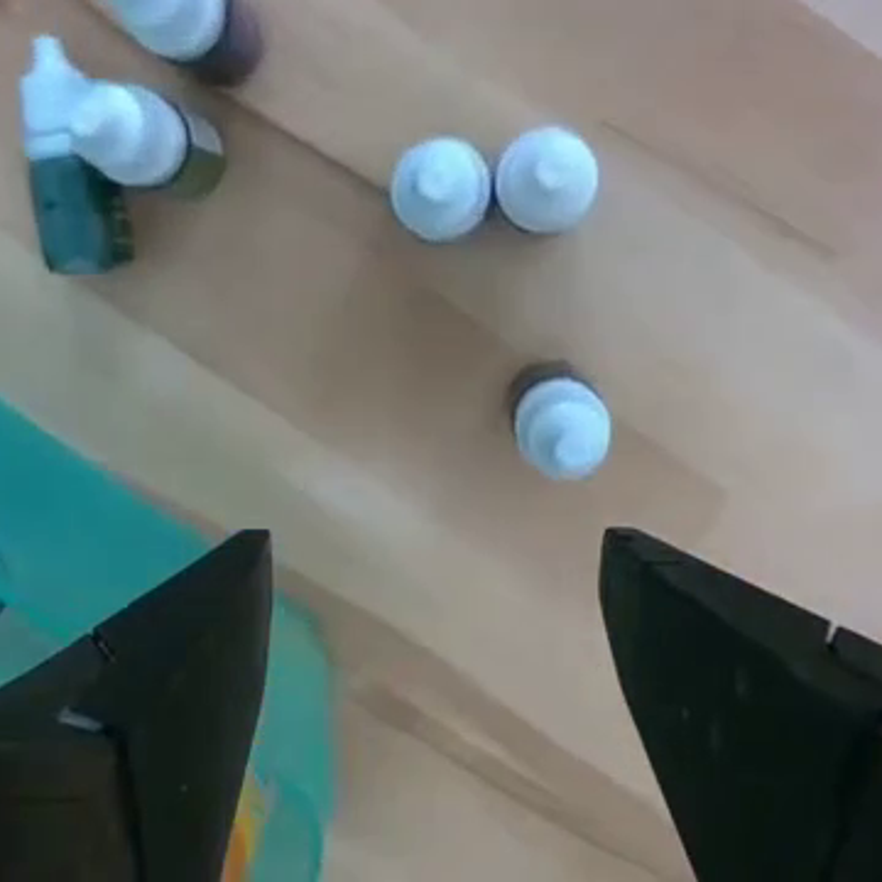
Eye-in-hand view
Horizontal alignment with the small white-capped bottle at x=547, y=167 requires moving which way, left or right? It's right for the small white-capped bottle at x=547, y=167.
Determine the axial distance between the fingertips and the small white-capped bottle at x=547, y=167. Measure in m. Still 0.040 meters.
